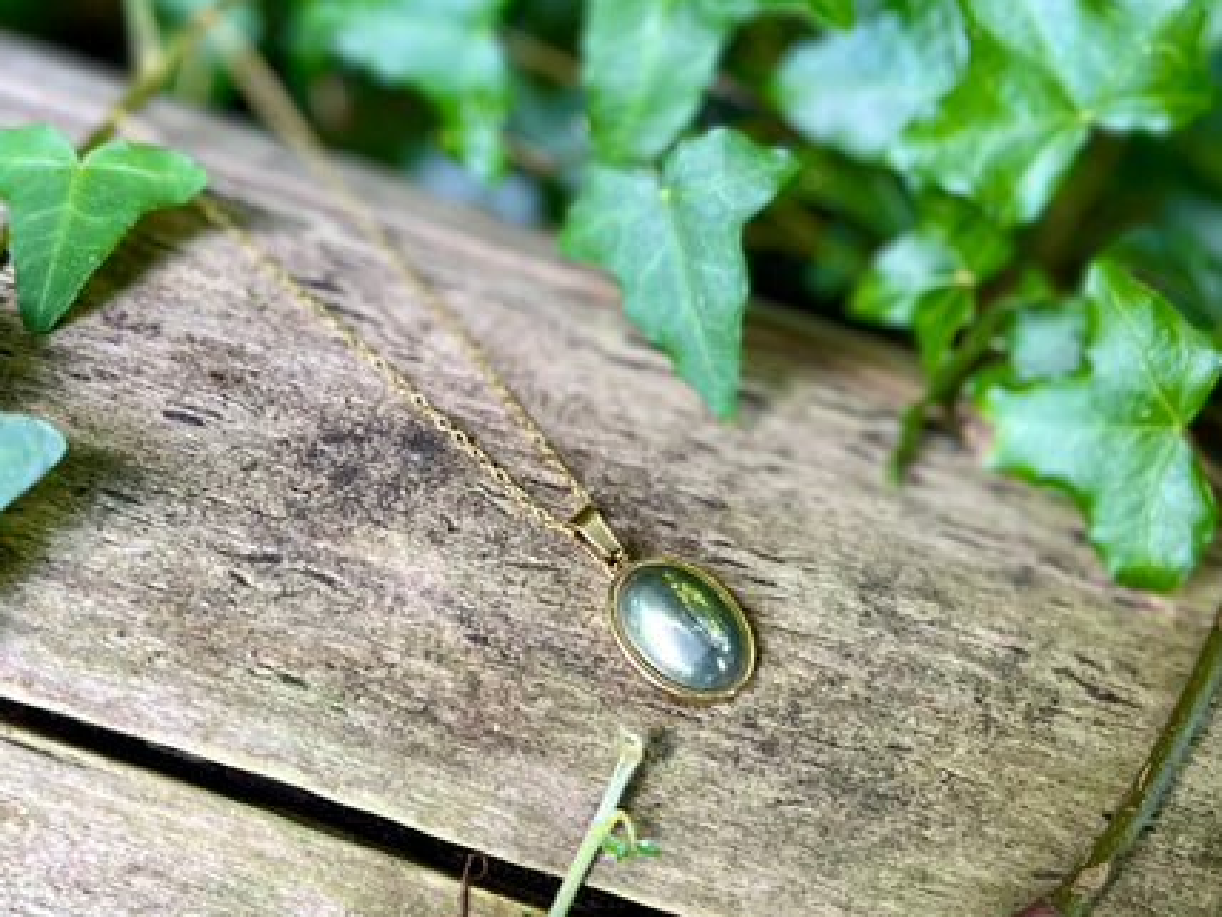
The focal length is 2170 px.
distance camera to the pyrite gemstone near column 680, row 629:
21.3 cm
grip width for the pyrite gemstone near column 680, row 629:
1.2 cm
